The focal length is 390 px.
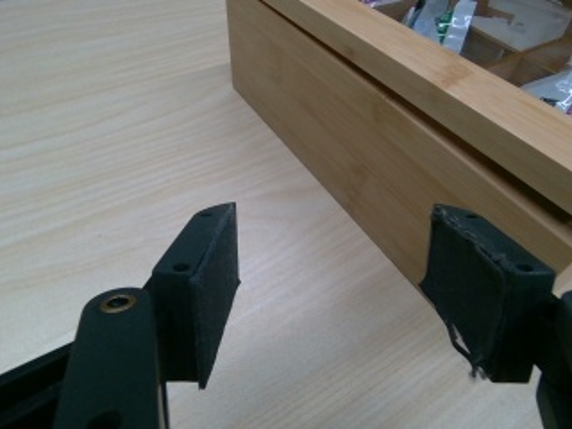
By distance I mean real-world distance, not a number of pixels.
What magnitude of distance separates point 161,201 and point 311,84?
0.100 metres

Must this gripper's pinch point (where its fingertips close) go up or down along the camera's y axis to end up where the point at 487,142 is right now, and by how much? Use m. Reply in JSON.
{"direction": "up", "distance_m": 0.030}

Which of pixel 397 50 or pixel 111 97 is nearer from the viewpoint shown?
pixel 397 50

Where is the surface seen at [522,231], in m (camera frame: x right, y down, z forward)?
(0.073, 0.005, 0.117)

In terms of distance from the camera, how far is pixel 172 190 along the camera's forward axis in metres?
0.217

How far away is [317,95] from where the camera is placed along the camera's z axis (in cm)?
19.0

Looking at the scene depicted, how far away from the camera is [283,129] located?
0.237m

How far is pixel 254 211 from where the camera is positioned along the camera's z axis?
20.9 cm

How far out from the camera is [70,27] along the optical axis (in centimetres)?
33.9

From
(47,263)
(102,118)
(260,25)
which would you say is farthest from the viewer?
(102,118)

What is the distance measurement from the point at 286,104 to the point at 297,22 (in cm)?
5.0

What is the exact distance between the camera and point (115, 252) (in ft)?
0.622

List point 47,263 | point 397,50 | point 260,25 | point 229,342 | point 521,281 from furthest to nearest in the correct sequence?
point 260,25 > point 47,263 > point 229,342 > point 397,50 > point 521,281

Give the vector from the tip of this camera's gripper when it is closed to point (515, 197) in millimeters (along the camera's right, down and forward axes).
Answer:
(57, -13, 4)

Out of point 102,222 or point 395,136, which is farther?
point 102,222

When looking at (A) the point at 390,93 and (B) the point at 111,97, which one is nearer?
(A) the point at 390,93

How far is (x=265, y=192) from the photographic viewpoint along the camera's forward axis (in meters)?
0.218

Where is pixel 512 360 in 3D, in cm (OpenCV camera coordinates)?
(4.2, 2.7, 7.1)

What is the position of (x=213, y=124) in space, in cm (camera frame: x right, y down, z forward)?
(-4.7, -5.9, 25.7)

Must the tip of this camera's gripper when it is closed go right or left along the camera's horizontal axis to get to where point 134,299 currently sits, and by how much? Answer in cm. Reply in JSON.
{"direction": "left", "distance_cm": 4.1}

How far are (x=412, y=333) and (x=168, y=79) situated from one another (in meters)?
0.241

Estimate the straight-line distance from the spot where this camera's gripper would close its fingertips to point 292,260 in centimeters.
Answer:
7.8

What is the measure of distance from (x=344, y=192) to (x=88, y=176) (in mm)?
144

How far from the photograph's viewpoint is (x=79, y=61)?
30.3 cm

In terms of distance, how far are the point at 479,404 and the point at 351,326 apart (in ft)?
0.188

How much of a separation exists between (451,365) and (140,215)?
0.164 metres

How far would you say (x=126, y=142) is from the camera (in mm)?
243
